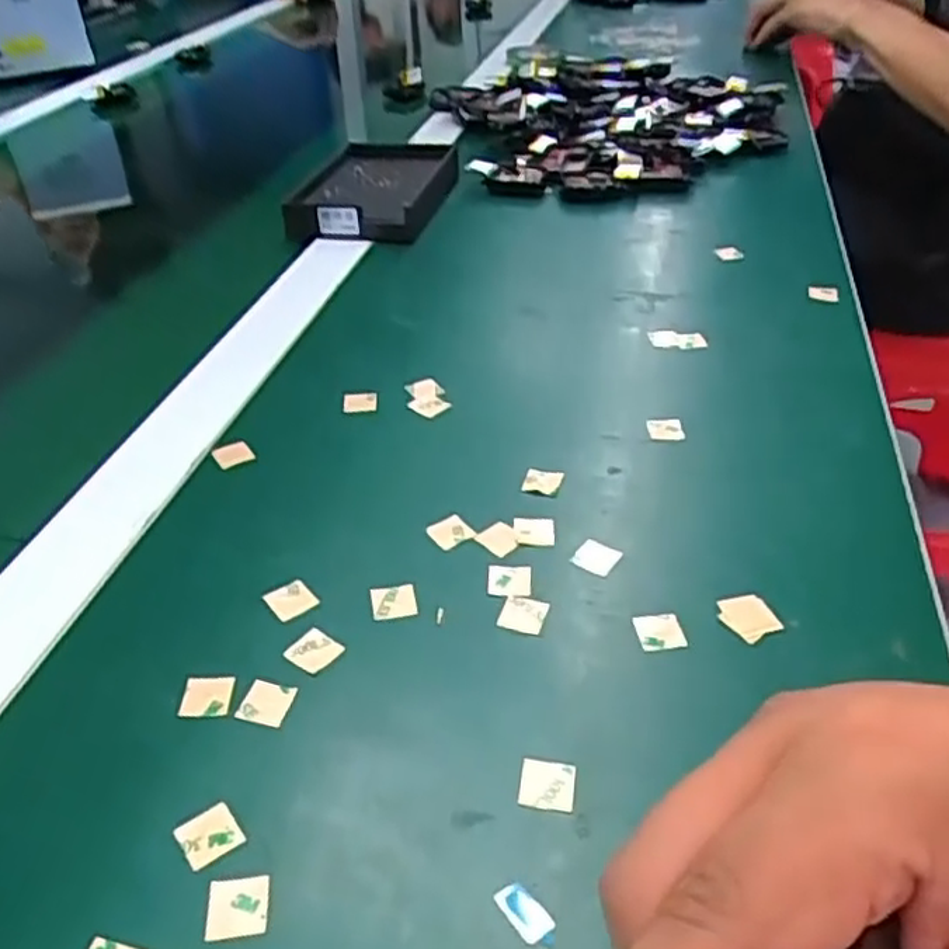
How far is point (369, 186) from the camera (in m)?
0.625
